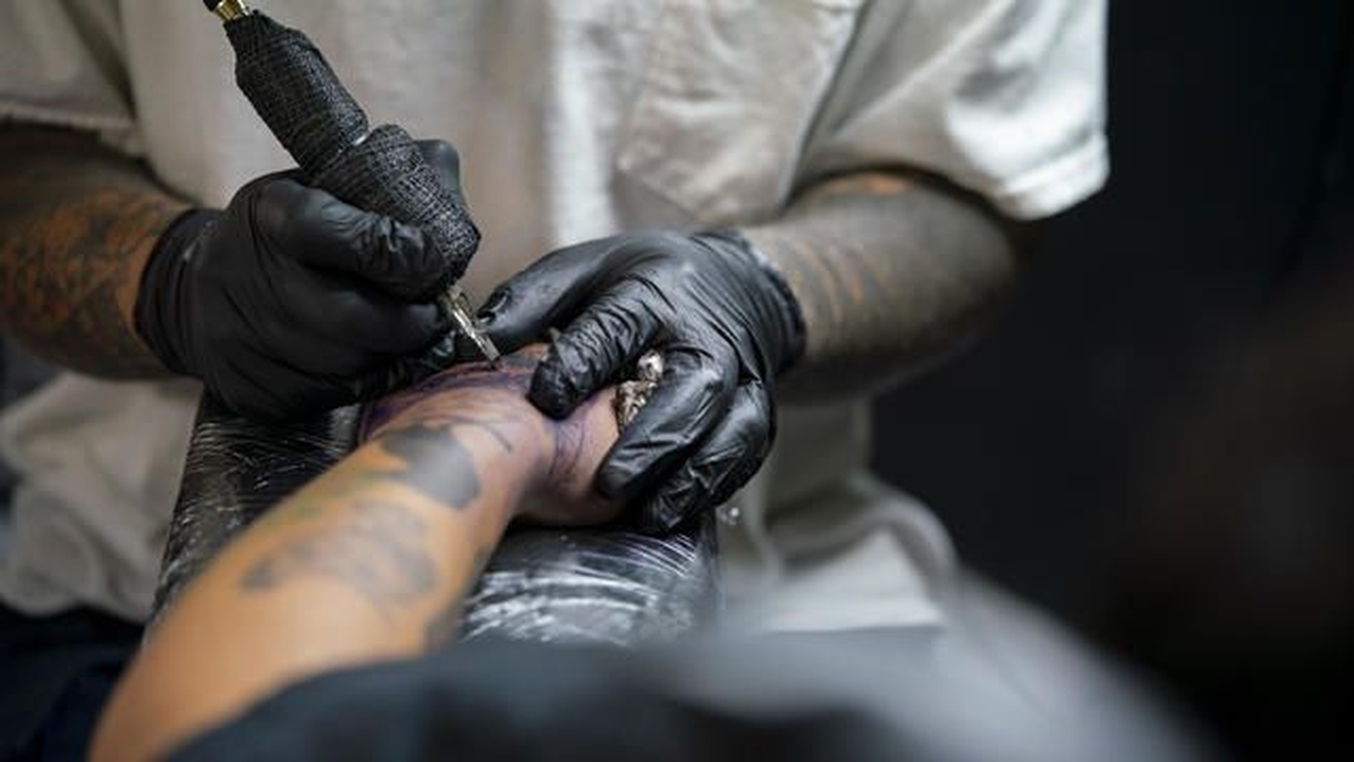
The tattoo needle at column 466, row 322 width? (in mm) Tell me briefly. -> 7mm or so.
I'd like to know the width of the tattoo machine grip at column 348, row 144. (in mm) Tell me briefly. -> Somewhere near 36mm.
Actual length of the tattoo machine grip at column 348, row 144, please. (in mm) Tell me briefly. -> About 123mm, I think.
